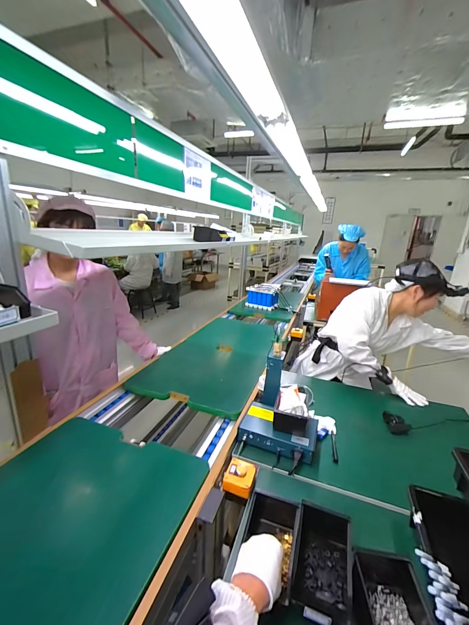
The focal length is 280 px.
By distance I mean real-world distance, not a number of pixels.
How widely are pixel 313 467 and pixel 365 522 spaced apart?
0.172m

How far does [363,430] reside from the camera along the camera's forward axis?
37.45 inches

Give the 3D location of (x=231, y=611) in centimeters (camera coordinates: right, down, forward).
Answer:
(-0.4, 39.8, 37.0)

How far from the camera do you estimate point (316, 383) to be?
4.152 feet

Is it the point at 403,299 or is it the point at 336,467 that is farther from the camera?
the point at 403,299

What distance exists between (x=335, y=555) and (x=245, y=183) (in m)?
2.235

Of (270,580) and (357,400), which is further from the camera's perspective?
(357,400)

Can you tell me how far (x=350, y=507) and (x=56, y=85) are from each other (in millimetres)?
1688

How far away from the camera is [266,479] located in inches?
29.07

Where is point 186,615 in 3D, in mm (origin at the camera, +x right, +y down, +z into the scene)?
(-60, 377, 346)

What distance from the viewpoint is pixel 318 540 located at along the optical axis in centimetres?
59.7

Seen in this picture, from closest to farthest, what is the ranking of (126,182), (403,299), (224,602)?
1. (224,602)
2. (126,182)
3. (403,299)

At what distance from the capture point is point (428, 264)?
3.876ft

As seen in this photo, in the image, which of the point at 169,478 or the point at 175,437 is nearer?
the point at 169,478

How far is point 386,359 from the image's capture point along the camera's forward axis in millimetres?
2534

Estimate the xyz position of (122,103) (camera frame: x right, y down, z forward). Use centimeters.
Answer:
(-37.0, -68.8, 91.6)

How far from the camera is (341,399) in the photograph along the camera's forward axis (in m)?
1.145

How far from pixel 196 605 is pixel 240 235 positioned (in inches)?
82.62

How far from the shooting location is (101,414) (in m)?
0.922

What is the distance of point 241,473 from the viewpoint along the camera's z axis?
72.0 centimetres

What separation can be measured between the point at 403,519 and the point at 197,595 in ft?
1.825

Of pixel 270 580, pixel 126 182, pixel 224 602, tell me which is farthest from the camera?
pixel 126 182

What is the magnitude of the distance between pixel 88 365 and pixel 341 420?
95.5cm
